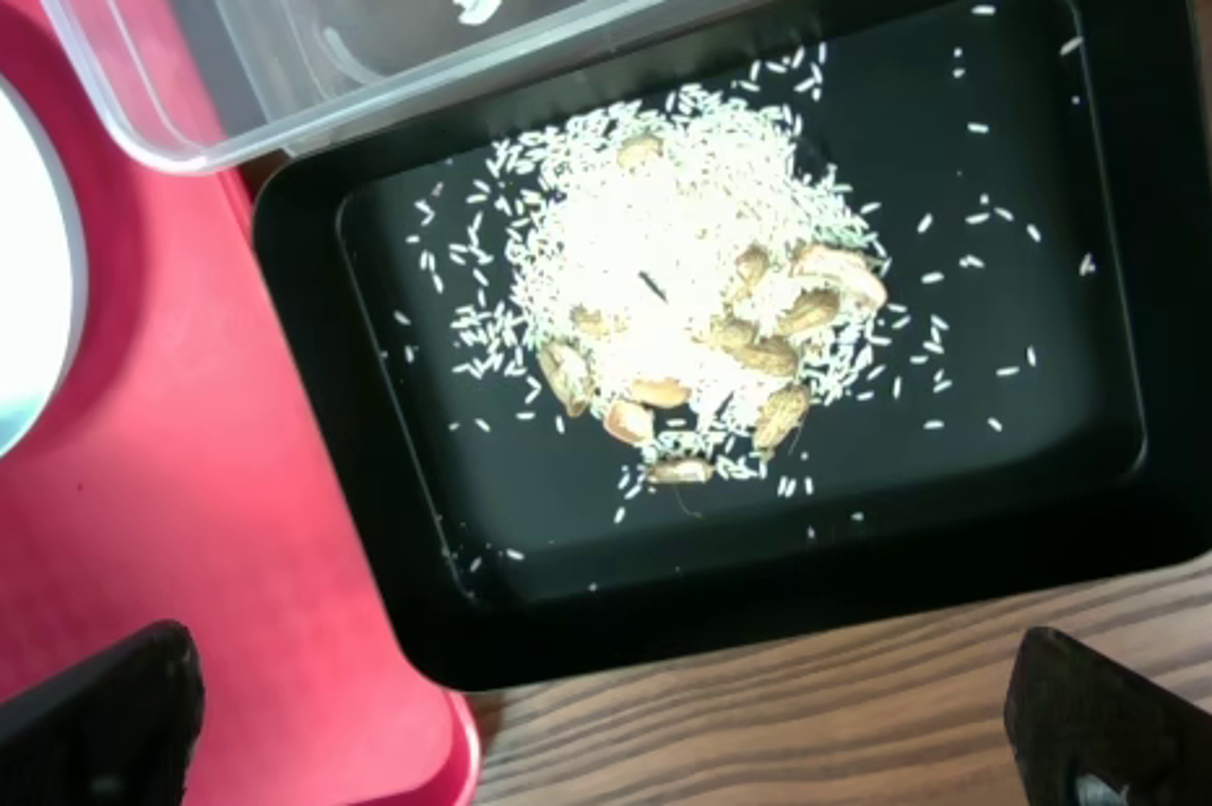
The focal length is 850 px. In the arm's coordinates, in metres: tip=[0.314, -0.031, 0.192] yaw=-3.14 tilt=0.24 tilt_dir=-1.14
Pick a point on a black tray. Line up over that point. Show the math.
Black tray: pixel (966, 513)
Where the gripper would land: (664, 340)
Gap right in the image ≈ 0.105 m
Gap up in the image ≈ -0.058 m
Image right, in the arm's axes = (cos(yaw), sin(yaw)) = (cos(-3.14), sin(-3.14)) = (-1.000, -0.002)
Image up, in the arm's axes = (-sin(yaw), cos(yaw)) = (0.002, -1.000)
Move = gap right × image right + gap up × image up = 0.105 × (-1.000, -0.002) + (-0.058) × (0.002, -1.000) = (-0.105, 0.058) m
Target = tip + move = (0.314, -0.031) + (-0.105, 0.058) = (0.209, 0.027) m
Distance to move = √((-0.105)² + 0.058²) = 0.120 m
Already lined up (within 0.02 m)? 0.120 ≥ 0.02, so no
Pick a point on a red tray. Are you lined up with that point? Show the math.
Red tray: pixel (157, 513)
Where the gripper would land: (664, 340)
Gap right in the image ≈ -0.198 m
Gap up in the image ≈ -0.078 m
Image right, in the arm's axes = (cos(yaw), sin(yaw)) = (cos(-3.14), sin(-3.14)) = (-1.000, -0.002)
Image up, in the arm's axes = (-sin(yaw), cos(yaw)) = (0.002, -1.000)
Move = gap right × image right + gap up × image up = -0.198 × (-1.000, -0.002) + (-0.078) × (0.002, -1.000) = (0.198, 0.078) m
Target = tip + move = (0.314, -0.031) + (0.198, 0.078) = (0.512, 0.047) m
Distance to move = √(0.198² + 0.078²) = 0.213 m
Lined up (within 0.02 m)? 0.213 ≥ 0.02, so no
